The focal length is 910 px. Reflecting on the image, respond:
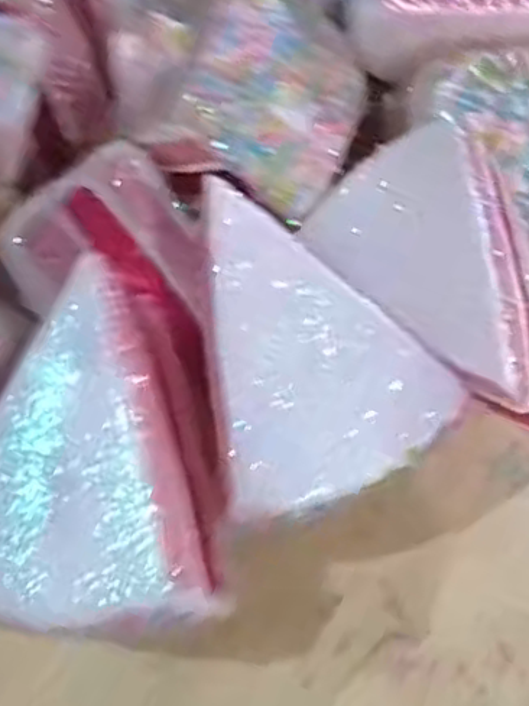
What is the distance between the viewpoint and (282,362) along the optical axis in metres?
0.23

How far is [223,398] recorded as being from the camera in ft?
0.74

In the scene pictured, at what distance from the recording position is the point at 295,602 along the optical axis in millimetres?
253

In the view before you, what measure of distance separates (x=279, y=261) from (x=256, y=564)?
87mm

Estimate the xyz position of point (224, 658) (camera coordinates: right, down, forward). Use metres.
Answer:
(-0.011, 0.082, 0.243)

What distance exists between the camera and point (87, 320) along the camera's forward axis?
22.3 centimetres

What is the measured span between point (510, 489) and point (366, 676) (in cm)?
7.1

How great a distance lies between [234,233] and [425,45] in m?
0.11

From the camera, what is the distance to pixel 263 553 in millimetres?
260

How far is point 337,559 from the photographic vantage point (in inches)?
10.26

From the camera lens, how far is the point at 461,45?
298 mm

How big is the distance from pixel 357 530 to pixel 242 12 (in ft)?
0.51

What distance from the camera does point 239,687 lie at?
0.24m

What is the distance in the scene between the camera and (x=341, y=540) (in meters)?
0.26

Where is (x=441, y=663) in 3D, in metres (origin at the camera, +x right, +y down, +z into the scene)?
(0.047, 0.082, 0.241)

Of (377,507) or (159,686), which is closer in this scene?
(159,686)

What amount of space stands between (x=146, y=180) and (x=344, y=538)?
0.12 meters

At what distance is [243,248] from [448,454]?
0.10m

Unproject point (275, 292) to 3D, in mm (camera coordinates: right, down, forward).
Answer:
(3, -15, 233)

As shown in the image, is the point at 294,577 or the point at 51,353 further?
the point at 294,577
